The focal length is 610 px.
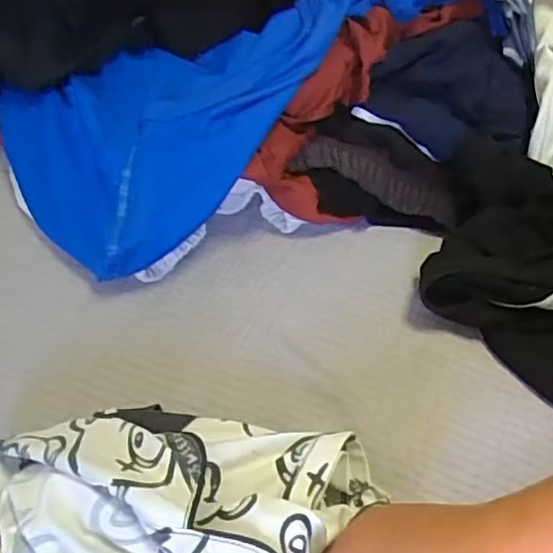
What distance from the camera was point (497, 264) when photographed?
17.13 inches

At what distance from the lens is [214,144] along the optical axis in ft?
1.48

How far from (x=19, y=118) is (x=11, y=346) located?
0.637ft

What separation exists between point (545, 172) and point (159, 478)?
0.39 m

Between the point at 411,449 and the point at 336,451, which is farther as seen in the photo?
the point at 411,449

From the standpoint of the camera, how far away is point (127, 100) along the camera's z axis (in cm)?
47.4

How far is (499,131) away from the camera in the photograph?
1.726ft

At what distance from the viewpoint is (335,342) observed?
1.452 feet

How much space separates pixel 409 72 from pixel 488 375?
271mm

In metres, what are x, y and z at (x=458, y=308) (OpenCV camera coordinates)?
(0.133, 0.024, 0.437)

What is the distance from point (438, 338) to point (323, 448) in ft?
0.49

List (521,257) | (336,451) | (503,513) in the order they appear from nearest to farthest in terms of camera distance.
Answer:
(503,513) → (336,451) → (521,257)

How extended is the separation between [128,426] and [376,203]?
268mm

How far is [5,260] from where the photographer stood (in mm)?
496

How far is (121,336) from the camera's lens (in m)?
0.45

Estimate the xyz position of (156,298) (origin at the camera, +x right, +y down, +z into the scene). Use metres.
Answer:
(-0.089, 0.017, 0.470)

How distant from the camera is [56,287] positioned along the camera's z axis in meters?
0.48

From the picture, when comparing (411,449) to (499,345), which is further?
(499,345)

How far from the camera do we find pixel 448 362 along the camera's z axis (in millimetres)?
435

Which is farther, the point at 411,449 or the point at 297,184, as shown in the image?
the point at 297,184

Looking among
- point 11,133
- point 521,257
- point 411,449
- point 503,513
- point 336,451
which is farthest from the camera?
point 11,133

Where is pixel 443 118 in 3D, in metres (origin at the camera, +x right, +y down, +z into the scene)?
(0.148, -0.140, 0.526)

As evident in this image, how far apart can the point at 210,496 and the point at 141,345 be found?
14.0 centimetres
